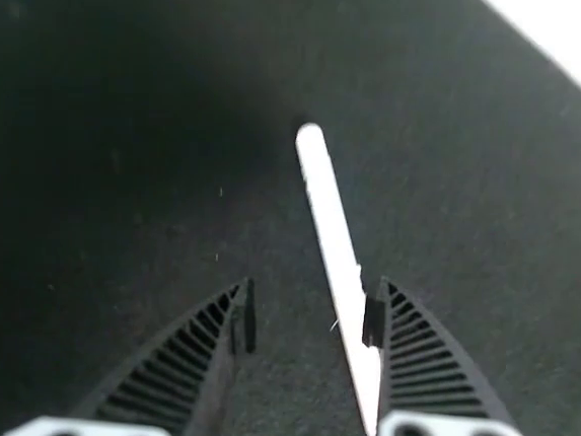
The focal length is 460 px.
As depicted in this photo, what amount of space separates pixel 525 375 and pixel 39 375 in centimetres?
23.5

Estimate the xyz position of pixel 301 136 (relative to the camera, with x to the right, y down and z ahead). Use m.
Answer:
(0.006, -0.042, 0.235)

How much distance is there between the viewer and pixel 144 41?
225 mm

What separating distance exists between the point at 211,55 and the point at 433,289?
165 millimetres

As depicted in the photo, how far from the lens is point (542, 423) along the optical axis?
0.800ft

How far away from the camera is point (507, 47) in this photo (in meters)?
0.272

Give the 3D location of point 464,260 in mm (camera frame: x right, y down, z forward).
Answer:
(92, 22, 247)

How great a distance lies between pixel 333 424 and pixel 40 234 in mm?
160

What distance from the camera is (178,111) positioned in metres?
0.224

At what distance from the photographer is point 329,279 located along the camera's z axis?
22.9 cm

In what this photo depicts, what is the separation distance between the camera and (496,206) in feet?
0.838

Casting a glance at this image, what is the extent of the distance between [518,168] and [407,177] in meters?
0.067

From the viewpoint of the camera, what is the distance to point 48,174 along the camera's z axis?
20.5cm

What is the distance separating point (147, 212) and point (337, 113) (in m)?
0.110

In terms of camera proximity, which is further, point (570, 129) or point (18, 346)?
point (570, 129)

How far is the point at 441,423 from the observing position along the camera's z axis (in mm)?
78

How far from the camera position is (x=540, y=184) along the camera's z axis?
264 mm

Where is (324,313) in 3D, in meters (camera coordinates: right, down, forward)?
(0.017, 0.047, 0.228)

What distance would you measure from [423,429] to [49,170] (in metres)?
0.192
